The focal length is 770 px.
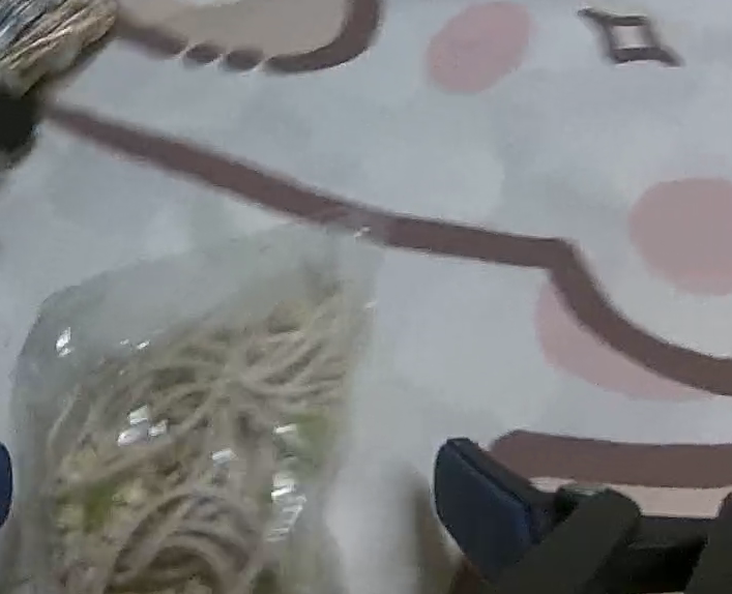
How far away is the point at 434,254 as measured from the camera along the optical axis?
0.209 m

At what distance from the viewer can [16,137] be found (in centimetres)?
19.3

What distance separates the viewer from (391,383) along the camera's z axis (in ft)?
0.632

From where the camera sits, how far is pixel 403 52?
0.793ft

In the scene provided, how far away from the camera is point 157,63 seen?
24.2cm

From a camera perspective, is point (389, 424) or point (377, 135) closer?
point (389, 424)

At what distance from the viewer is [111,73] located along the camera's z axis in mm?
241

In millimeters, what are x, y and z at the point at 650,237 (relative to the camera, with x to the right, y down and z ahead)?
(83, -16, 212)

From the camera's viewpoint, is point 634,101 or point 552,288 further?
point 634,101

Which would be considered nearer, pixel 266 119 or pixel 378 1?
pixel 266 119

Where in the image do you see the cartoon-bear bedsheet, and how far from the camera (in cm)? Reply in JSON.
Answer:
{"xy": [575, 119], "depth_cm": 22.9}

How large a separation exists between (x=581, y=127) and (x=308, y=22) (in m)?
0.098

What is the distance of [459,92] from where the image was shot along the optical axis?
0.234 meters

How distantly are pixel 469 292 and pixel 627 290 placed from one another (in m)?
0.045

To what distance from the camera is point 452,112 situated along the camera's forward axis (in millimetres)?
230

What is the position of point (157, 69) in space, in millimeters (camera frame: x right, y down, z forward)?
(-68, -76, 241)

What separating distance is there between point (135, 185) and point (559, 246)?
12.4 cm

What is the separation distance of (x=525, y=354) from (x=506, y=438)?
0.077 ft
